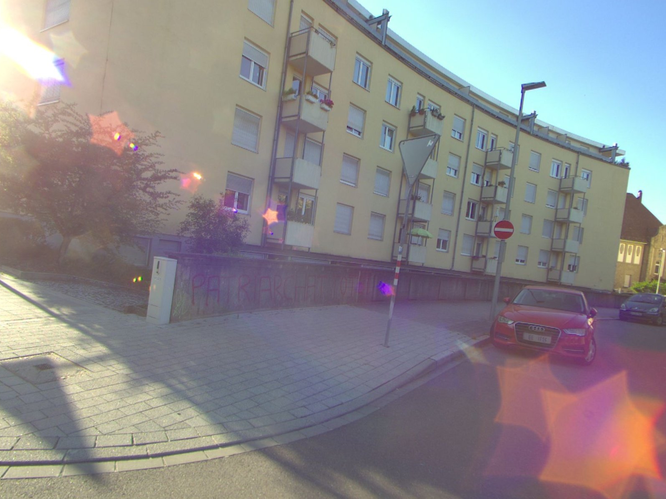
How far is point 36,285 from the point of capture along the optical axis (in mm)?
8298

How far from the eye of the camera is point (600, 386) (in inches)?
267

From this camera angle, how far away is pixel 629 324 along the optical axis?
21319 millimetres

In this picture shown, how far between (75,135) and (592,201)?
45.6m

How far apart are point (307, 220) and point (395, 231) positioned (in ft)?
30.5

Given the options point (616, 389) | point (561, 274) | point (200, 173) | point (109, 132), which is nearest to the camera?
point (616, 389)

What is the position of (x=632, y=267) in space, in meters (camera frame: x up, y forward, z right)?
(-2.70, 65.60, 45.58)

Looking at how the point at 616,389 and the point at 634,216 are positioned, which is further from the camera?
the point at 634,216

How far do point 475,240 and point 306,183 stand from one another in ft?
64.8

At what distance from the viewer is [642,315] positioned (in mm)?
21734

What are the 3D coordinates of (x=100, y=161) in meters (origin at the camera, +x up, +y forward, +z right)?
(2.19, 10.33, -6.00)

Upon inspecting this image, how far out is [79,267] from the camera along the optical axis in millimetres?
10713

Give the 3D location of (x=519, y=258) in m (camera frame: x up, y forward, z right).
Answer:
(-0.75, 38.20, 16.82)

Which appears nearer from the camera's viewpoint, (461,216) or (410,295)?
(410,295)

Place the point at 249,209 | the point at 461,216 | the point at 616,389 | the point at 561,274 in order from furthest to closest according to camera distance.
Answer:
1. the point at 561,274
2. the point at 461,216
3. the point at 249,209
4. the point at 616,389

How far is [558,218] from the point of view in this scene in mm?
39925

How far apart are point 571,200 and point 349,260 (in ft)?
91.5

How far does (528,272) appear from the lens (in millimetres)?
38688

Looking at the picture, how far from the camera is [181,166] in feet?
50.5

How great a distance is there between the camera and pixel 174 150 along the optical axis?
15.1 metres

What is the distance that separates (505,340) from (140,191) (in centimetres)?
1220

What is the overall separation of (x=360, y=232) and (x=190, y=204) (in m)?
11.8

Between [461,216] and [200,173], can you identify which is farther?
[461,216]
